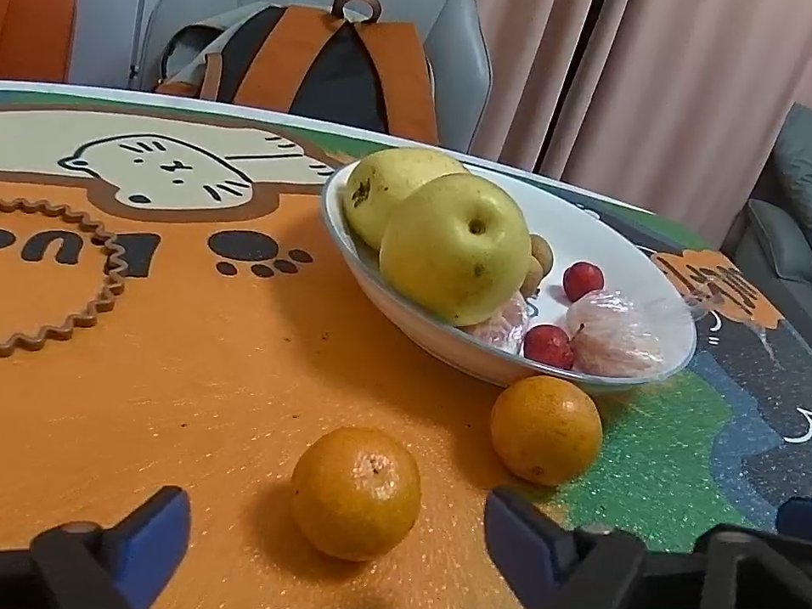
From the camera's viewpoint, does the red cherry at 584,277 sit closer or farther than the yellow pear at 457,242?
farther

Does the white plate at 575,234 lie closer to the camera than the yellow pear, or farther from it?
farther

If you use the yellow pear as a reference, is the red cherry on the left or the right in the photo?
right

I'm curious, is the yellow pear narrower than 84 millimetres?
Yes.

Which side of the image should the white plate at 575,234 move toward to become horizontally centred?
left

